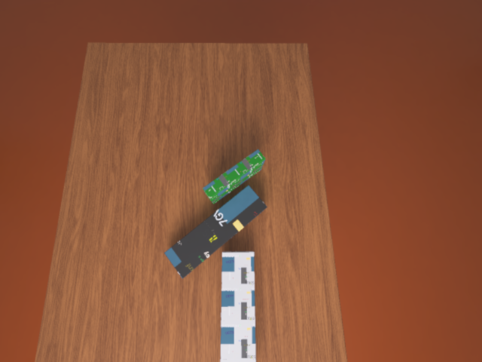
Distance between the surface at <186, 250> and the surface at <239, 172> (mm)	175 millimetres
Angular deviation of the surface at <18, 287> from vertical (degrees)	90 degrees
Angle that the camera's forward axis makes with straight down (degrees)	14 degrees
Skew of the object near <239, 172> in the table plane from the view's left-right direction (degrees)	37 degrees
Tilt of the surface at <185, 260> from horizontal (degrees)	0 degrees
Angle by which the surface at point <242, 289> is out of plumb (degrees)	90 degrees
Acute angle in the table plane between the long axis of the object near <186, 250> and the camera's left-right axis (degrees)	40 degrees
